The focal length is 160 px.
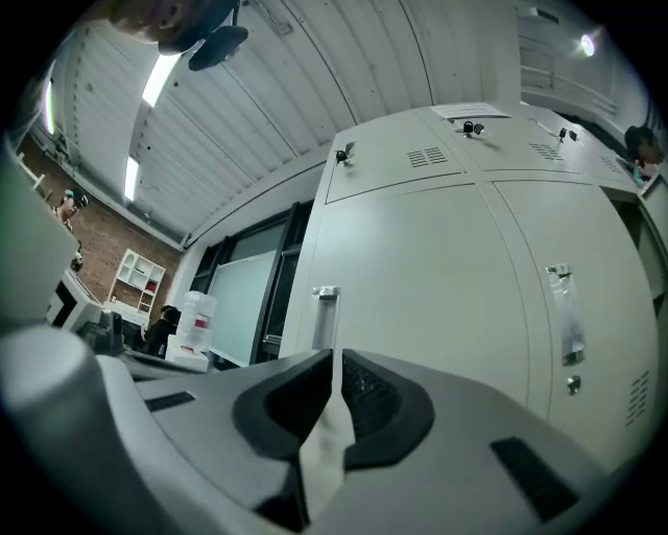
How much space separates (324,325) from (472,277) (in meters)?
0.177

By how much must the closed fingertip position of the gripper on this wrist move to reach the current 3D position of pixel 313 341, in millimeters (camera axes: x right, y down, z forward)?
(-20, 39, 76)

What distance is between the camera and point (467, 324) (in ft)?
0.393

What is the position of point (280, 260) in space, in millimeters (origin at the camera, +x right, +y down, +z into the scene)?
(-521, -56, 1433)

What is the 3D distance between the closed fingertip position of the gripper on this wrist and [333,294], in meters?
0.096

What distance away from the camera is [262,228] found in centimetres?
222.3

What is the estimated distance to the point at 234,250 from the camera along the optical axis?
2.465 meters

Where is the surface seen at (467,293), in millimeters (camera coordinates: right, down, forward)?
(133, 27, 131)

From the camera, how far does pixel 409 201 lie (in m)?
0.213

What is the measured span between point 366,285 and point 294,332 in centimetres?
11.5

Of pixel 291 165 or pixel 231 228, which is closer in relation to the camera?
pixel 291 165

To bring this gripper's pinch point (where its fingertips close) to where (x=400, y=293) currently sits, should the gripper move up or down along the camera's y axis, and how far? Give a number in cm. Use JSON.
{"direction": "up", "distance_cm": 2.4}

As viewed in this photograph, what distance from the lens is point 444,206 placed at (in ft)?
0.601

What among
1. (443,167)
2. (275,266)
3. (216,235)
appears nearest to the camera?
(443,167)

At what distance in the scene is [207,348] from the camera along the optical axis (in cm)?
103.1

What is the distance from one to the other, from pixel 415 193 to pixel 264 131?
190.7cm

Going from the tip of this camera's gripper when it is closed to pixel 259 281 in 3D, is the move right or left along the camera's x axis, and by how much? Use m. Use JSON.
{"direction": "left", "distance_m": 0.832}

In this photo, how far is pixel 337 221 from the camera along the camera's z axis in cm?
26.1

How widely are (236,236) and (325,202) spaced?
284.7cm

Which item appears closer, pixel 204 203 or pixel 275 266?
pixel 275 266

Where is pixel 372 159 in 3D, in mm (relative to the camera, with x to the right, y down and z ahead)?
(82, -242, 309)

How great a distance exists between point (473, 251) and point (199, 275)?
366.2 centimetres

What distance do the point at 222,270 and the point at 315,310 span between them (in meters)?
2.697

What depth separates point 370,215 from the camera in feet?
0.769

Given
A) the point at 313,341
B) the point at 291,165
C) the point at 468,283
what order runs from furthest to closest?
the point at 291,165 > the point at 313,341 > the point at 468,283

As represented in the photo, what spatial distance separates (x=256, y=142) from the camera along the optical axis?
138.2cm

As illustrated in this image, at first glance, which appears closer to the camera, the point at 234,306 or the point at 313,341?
the point at 313,341
